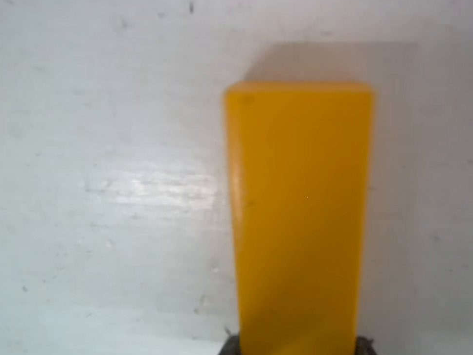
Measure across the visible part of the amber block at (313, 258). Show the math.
True size ≈ 2.9 cm
Edges: (234, 258), (361, 259)
Size in the image = √((361 − 234)² + (259 − 258)²) = 127 px
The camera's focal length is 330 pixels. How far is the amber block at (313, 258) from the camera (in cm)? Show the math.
Depth = focal length × true size / size in the image = 330 × 2.9 / 127 = 7.5 cm
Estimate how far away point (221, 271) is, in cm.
9.5
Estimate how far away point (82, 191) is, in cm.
8.7
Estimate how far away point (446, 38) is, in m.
0.069
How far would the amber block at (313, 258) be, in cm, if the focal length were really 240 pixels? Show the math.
Depth = focal length × true size / size in the image = 240 × 2.9 / 127 = 5.5 cm
